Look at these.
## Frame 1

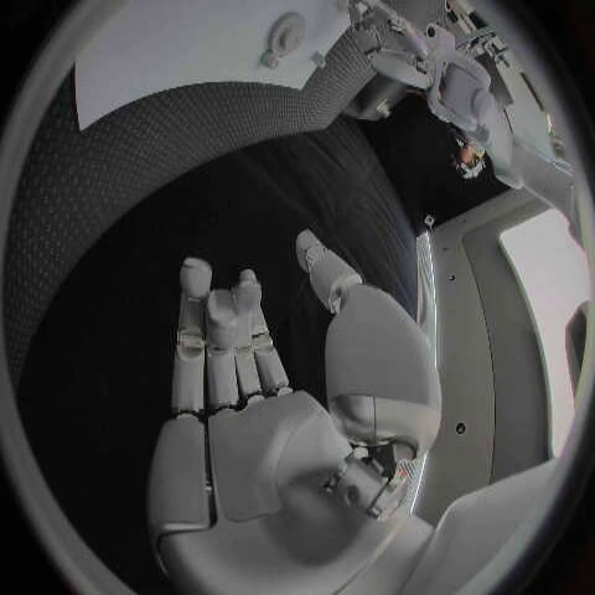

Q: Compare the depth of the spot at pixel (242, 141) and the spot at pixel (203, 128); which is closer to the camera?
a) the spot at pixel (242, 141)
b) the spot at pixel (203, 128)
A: b) the spot at pixel (203, 128)
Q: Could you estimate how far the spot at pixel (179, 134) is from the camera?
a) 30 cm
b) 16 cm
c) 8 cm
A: b) 16 cm
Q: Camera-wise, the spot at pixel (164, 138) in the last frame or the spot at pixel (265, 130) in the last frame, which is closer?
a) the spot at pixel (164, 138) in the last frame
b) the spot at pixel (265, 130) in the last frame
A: a) the spot at pixel (164, 138) in the last frame
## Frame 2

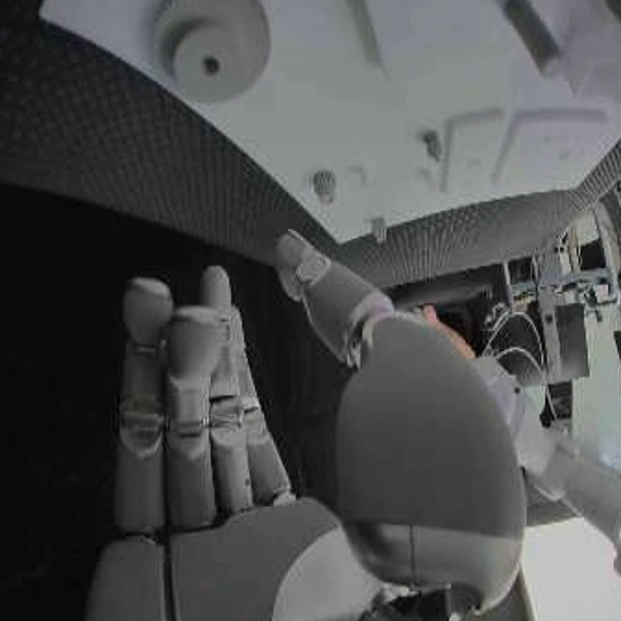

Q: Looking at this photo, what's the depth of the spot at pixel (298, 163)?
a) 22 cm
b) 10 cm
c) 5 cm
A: a) 22 cm
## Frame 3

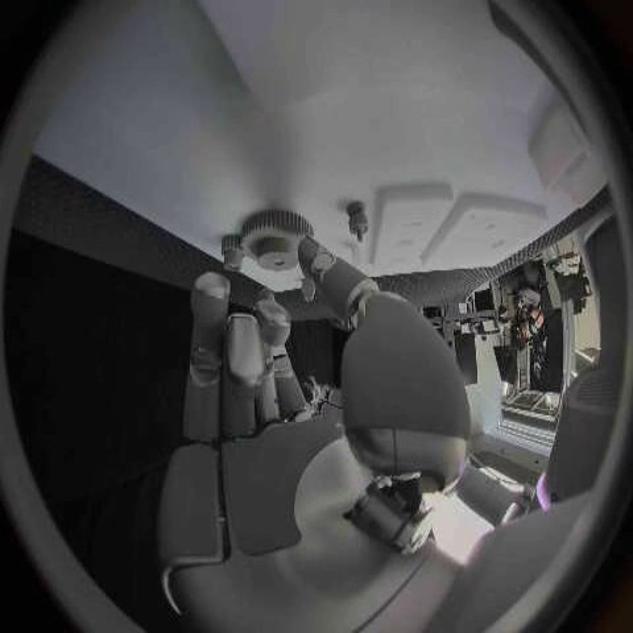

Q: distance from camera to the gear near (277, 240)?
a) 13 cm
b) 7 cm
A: a) 13 cm
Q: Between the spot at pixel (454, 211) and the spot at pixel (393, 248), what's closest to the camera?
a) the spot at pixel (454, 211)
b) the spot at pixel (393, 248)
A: a) the spot at pixel (454, 211)
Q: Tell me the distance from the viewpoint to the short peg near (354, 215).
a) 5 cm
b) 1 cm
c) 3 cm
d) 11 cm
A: d) 11 cm
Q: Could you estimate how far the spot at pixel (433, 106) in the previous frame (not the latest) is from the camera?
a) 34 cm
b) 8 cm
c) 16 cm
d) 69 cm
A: c) 16 cm
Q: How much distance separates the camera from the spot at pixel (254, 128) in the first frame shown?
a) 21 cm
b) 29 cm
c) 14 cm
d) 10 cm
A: b) 29 cm
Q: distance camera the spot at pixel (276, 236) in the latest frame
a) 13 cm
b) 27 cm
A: a) 13 cm
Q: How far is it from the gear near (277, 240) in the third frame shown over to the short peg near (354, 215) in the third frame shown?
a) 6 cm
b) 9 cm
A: a) 6 cm
